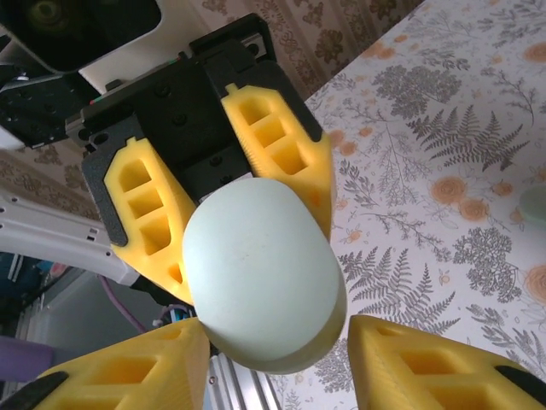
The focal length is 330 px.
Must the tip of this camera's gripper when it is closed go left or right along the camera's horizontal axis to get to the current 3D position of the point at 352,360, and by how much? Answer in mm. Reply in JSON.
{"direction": "right", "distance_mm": 20}

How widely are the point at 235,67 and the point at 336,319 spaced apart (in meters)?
0.096

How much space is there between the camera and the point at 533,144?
1.280ft

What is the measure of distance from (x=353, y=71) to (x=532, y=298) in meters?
0.488

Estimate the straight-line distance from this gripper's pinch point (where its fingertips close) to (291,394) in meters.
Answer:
0.352

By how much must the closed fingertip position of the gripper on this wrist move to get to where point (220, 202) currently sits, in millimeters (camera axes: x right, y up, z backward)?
(-18, 36, -7)

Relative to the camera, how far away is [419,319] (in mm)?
359

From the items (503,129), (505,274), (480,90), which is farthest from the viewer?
(480,90)

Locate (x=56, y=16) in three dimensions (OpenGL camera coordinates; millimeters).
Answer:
(-61, 53, -93)

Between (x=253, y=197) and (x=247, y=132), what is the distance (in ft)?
0.099

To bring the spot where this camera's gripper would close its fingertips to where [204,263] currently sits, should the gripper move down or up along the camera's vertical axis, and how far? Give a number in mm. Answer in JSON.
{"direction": "up", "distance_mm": 20}

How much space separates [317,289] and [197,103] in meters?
0.098

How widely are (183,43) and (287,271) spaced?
0.361 ft

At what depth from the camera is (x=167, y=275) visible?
0.104 metres

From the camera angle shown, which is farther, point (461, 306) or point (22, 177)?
point (22, 177)

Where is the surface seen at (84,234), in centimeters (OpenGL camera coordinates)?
(-22.0, -3.4, -38.1)

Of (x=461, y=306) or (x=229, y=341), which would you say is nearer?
(x=229, y=341)

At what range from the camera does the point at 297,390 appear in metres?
0.389

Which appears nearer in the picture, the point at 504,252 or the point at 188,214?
the point at 188,214

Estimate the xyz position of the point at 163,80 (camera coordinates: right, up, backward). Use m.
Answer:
(-0.044, 0.049, -0.131)

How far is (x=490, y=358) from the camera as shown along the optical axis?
6.6 centimetres

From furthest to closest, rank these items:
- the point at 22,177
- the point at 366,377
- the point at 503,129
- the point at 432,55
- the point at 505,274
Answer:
1. the point at 22,177
2. the point at 432,55
3. the point at 503,129
4. the point at 505,274
5. the point at 366,377

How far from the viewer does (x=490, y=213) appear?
1.234 feet

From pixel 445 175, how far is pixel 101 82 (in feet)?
1.358

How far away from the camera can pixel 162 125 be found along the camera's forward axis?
0.468 feet

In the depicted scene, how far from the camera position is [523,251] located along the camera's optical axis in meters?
0.340

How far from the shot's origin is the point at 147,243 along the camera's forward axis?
109mm
